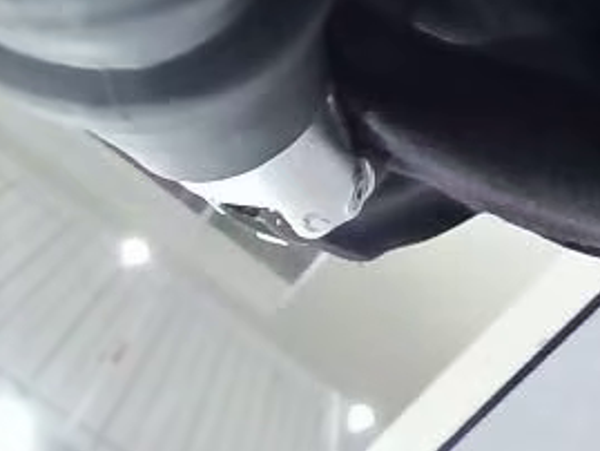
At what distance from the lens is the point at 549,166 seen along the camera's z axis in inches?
3.70

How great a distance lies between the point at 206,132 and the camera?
7.1 centimetres

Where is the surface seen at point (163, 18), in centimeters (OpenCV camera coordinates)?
(-1.1, -1.8, 5.8)

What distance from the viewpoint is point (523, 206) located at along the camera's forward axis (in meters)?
0.093

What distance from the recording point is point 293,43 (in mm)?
66

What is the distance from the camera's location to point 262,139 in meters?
0.076

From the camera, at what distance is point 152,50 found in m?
0.062

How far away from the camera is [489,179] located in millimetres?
92

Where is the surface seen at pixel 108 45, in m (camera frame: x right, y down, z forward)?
(-0.017, -0.016, 0.062)

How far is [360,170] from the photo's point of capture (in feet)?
0.302

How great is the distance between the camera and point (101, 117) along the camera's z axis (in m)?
0.068
